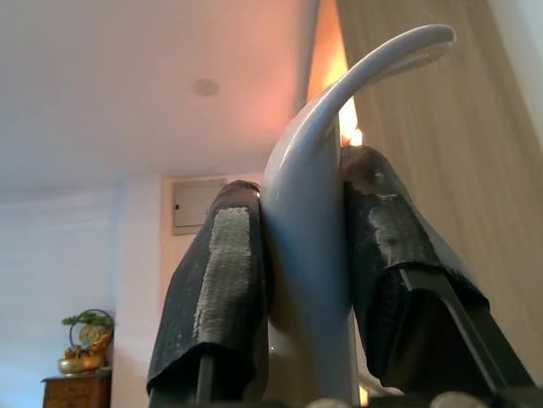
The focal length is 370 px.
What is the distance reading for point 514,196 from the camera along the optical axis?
0.861 metres

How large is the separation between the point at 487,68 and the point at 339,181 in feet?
3.614

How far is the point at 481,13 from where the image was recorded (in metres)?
1.014

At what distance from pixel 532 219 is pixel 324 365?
969 mm

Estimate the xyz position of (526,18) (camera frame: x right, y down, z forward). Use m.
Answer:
(0.638, -0.464, 0.910)

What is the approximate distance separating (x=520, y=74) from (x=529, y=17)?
0.436 feet

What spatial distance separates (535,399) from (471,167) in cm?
91.3

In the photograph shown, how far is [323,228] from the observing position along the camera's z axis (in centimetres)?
7.5

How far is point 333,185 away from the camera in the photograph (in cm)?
7.7

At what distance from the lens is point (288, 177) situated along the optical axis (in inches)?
2.95

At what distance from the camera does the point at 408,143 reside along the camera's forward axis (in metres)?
0.899

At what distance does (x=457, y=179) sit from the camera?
87.2 cm

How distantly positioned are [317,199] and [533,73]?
1.092 m

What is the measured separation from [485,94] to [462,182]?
260 mm

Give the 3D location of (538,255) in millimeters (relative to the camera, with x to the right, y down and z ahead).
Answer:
(595, 114, 819)

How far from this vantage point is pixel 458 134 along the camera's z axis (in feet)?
2.969

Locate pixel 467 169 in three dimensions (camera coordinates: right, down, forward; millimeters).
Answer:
(473, -83, 879)

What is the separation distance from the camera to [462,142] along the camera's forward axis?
2.947 ft
